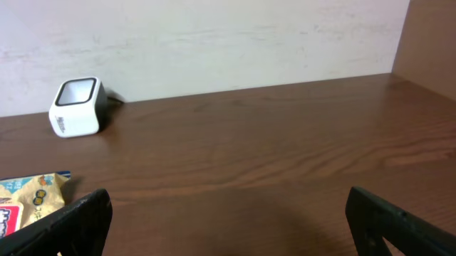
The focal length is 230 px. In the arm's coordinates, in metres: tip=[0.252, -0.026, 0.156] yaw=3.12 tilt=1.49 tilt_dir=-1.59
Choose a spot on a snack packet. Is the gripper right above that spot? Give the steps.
Snack packet: at (30, 194)
Where the gripper would land: below the picture
Offset right in the picture: about -0.248 m
Offset up in the picture: about 0.134 m
Picture right, in the arm's axes = (cos(yaw), sin(yaw)) = (cos(3.12), sin(3.12)) = (-1.000, 0.022)
Picture up, in the arm's axes = (-sin(yaw), cos(yaw)) = (-0.022, -1.000)
Move = offset right * picture right + offset up * picture up = -0.248 * (-1.000, 0.022) + 0.134 * (-0.022, -1.000) = (0.245, -0.139) m
New position = tip + move = (0.252, -0.026) + (0.245, -0.139) = (0.497, -0.165) m
Length of the move = sqrt(0.245^2 + (-0.139)^2) = 0.282 m
Lined up (within 0.02 m)? 0.282 >= 0.02, so no
